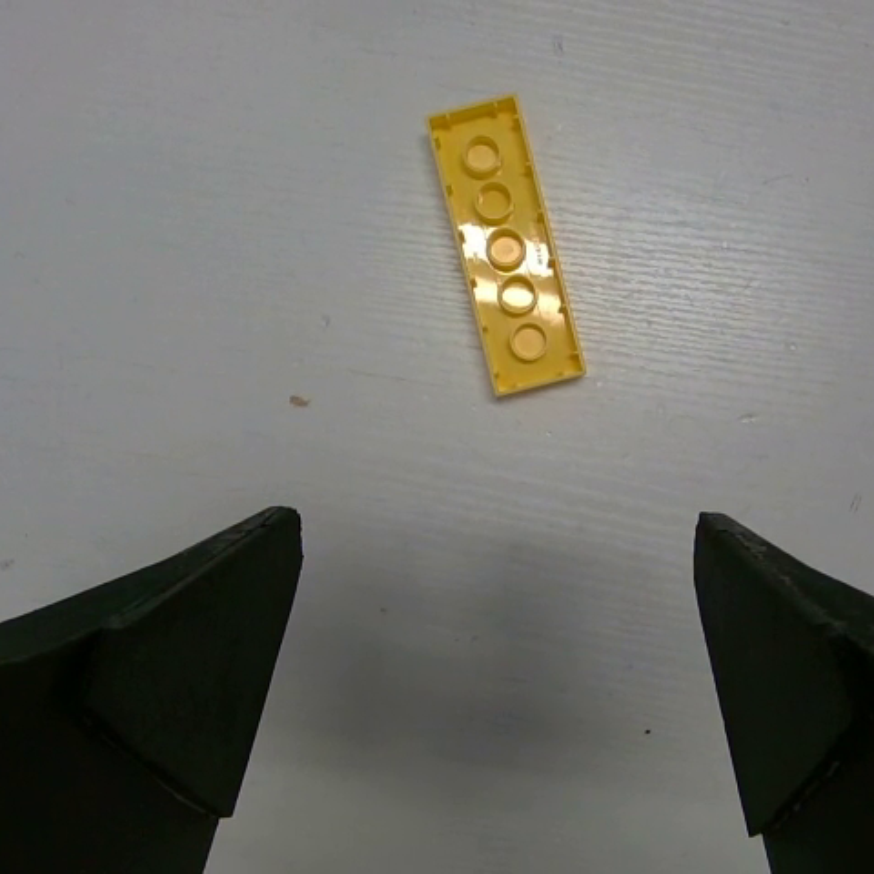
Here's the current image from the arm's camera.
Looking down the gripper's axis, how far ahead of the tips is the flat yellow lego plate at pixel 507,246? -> 0.121 m
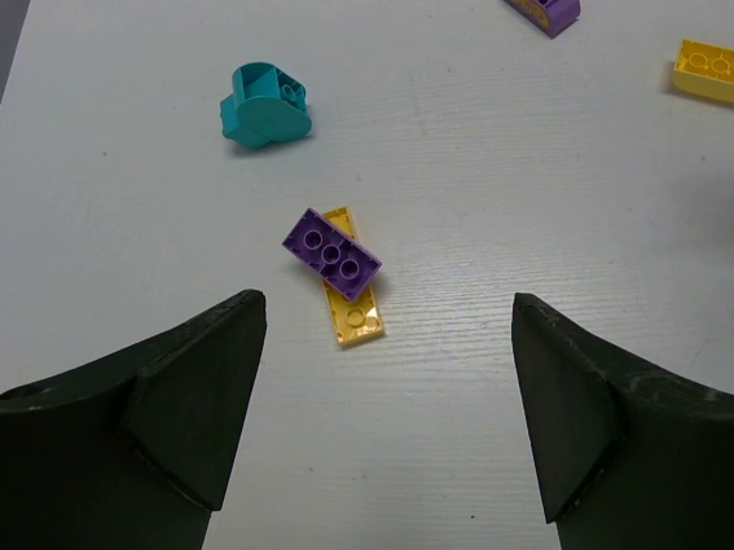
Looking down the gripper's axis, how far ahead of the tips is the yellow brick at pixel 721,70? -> 0.263 m
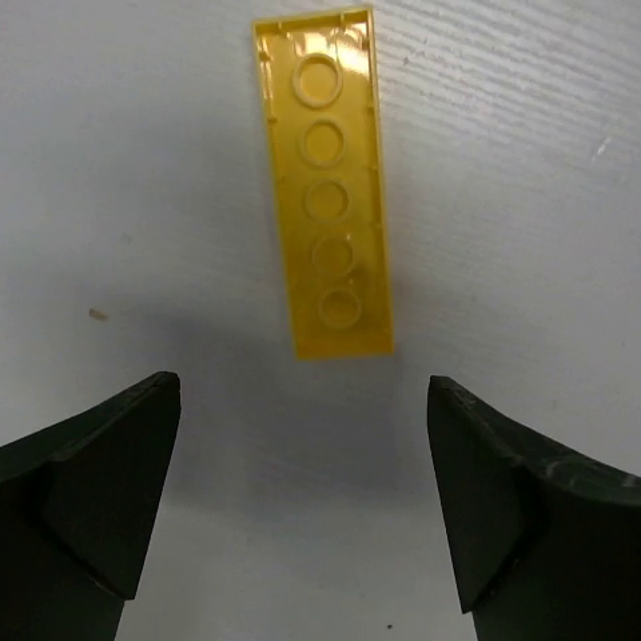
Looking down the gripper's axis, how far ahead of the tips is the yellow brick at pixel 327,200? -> 0.041 m
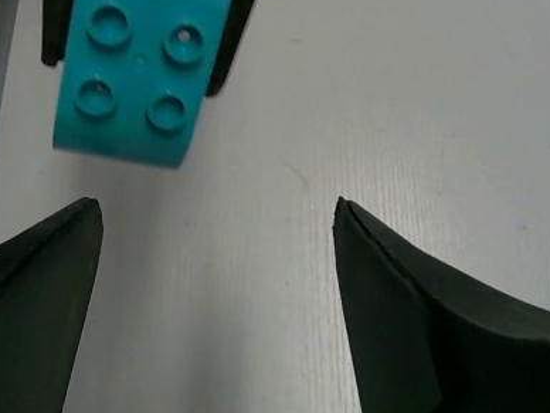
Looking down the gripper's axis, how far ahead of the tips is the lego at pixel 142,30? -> 0.013 m
